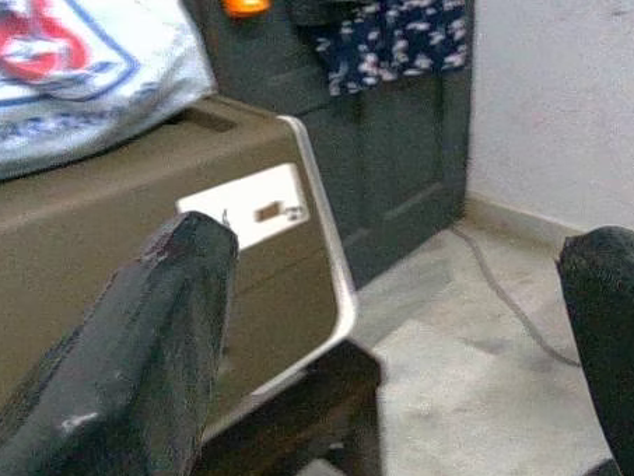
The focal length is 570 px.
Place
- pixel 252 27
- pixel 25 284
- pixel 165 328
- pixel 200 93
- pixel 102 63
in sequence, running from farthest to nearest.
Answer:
pixel 252 27 > pixel 200 93 > pixel 102 63 > pixel 25 284 > pixel 165 328

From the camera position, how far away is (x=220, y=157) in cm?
42.2

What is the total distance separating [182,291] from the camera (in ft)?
0.241

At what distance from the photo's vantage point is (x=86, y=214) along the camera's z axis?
37.0 cm

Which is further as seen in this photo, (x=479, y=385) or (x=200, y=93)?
(x=479, y=385)

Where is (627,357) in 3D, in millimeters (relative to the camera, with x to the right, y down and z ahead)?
(43, 16, 76)

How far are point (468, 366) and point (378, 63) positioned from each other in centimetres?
63.0

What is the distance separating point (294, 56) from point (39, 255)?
77.3 cm

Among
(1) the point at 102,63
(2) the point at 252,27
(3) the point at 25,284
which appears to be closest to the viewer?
(3) the point at 25,284

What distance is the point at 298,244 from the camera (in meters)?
0.463

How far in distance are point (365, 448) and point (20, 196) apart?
0.437m

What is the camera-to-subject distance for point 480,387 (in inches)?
42.97

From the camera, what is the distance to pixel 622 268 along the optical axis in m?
0.078

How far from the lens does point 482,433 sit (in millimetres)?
1006

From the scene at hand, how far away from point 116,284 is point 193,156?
13.94 inches

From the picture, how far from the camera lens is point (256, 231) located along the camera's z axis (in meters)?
0.439

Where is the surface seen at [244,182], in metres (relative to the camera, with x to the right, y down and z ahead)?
(-0.054, -0.042, 0.431)

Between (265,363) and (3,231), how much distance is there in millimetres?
208

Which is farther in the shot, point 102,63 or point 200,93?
point 200,93

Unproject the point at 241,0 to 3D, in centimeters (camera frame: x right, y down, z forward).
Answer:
(-11.8, -37.3, 89.3)

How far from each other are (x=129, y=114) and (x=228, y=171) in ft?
0.370

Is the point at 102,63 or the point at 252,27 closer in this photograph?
the point at 102,63

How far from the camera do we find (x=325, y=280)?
0.485 meters
